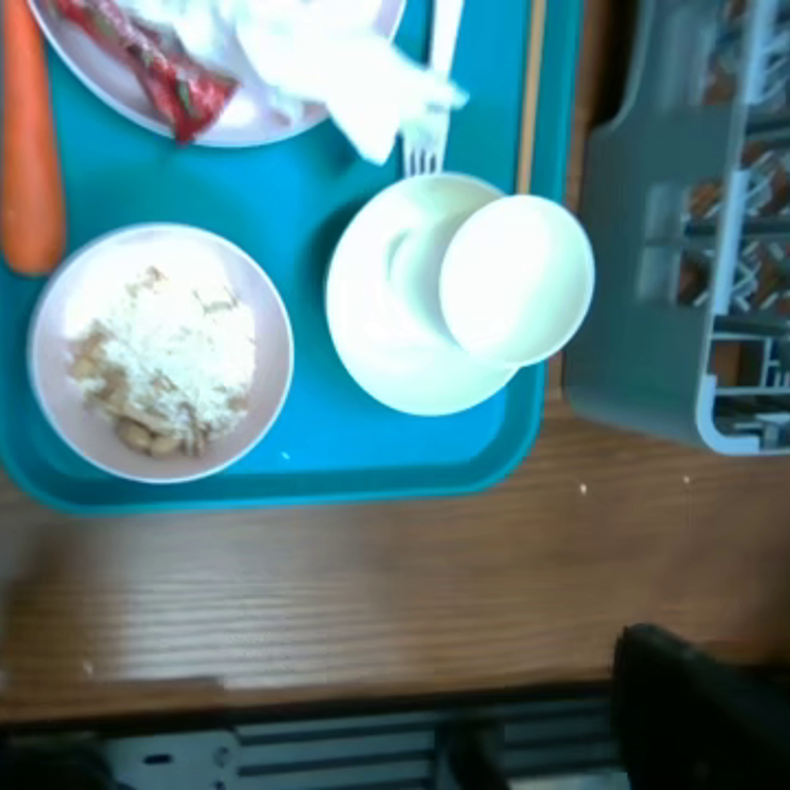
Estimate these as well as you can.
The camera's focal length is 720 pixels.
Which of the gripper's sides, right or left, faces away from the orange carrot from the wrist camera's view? right
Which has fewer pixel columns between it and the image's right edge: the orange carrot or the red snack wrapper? the red snack wrapper
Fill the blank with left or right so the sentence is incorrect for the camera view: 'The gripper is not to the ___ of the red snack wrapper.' right
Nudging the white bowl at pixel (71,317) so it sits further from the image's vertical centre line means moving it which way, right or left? left
